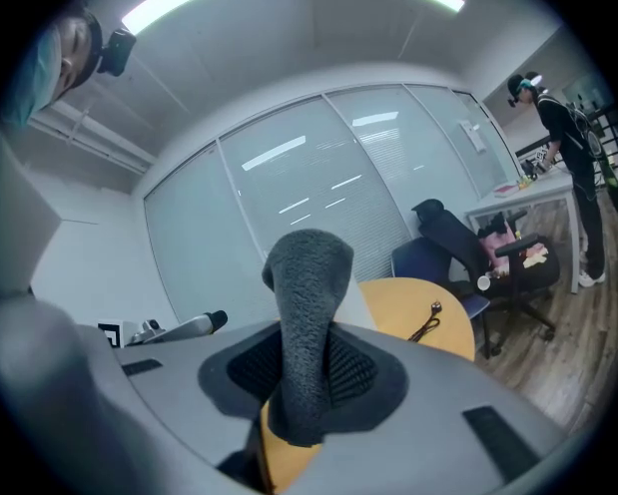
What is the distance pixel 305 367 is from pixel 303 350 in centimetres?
1.2

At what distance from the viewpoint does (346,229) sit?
1057mm

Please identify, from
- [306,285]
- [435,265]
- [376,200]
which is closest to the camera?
[306,285]

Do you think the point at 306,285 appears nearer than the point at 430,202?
Yes

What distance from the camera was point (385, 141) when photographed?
41.65 inches

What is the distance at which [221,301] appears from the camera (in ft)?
3.49

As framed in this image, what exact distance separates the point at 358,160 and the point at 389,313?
1.10 m

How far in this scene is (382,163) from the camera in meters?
1.05

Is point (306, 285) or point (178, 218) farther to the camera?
point (178, 218)

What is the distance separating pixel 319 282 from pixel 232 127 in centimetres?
165.7

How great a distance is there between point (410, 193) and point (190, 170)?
1.95 meters

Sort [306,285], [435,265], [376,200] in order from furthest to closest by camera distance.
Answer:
1. [376,200]
2. [435,265]
3. [306,285]

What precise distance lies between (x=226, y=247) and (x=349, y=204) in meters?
0.99

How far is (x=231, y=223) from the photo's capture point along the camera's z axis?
3.515ft

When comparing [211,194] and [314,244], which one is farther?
[211,194]

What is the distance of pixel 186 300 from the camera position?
1068 mm

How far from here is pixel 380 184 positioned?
1055mm

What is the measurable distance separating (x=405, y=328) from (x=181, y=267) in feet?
5.12

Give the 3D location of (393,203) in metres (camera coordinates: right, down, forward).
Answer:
(0.656, -0.340, 1.051)

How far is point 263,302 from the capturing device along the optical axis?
1.06 meters

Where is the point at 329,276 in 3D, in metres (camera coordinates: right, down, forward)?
(0.013, 0.019, 0.095)

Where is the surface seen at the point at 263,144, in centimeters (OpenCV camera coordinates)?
(-38.4, -86.8, 108.5)

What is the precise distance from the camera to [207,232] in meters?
1.07
